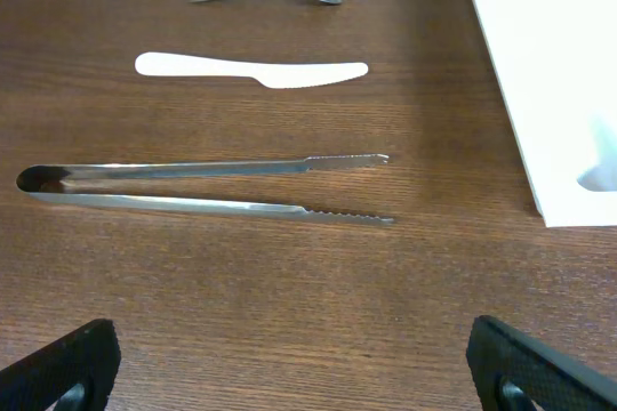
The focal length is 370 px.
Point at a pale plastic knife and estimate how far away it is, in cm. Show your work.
Location: (278, 75)
Opposite edges: (135, 65), (353, 77)
Apparent size = √((353 - 135)² + (77 - 65)²) = 218 px
True size ≈ 16.9 cm
Depth = focal length × true size / apparent size = 370 × 16.9 / 218 = 28.7 cm
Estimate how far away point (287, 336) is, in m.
0.187
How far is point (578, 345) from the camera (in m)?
0.171
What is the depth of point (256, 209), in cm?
22.0
